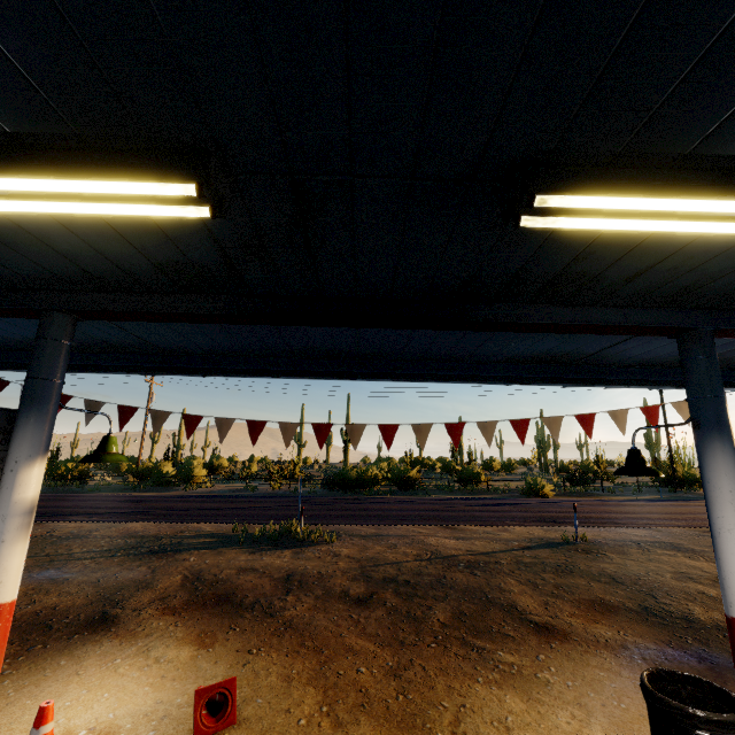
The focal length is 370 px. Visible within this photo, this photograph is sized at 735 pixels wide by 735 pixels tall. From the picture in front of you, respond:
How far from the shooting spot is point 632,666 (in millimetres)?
5102

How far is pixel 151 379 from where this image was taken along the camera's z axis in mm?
28625

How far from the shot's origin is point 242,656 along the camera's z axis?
5086 mm

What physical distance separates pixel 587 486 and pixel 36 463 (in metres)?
29.3

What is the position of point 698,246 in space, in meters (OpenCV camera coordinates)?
(2.31, -0.85, 2.57)

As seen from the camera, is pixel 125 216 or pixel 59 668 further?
pixel 59 668

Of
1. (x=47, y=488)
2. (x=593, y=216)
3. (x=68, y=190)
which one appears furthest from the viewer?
(x=47, y=488)

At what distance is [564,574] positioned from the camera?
837cm

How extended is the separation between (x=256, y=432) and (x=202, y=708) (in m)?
3.08

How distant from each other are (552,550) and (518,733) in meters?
7.37

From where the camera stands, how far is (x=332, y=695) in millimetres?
4359

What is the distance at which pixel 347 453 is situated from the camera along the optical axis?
4766 centimetres

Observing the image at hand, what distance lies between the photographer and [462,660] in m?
5.12

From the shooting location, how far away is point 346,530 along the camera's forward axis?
12273mm

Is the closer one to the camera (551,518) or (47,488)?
(551,518)

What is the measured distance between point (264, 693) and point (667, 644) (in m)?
5.99

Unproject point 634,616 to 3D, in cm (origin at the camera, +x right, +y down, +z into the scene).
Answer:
(474, 441, 652)

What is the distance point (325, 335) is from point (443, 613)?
5373 millimetres

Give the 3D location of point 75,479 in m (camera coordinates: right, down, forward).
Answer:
(-20.49, 7.85, 25.77)

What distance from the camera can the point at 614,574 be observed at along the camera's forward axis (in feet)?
27.3

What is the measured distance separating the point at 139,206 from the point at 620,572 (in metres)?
11.1

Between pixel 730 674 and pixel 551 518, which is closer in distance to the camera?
pixel 730 674

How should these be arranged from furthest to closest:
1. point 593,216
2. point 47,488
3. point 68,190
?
1. point 47,488
2. point 593,216
3. point 68,190
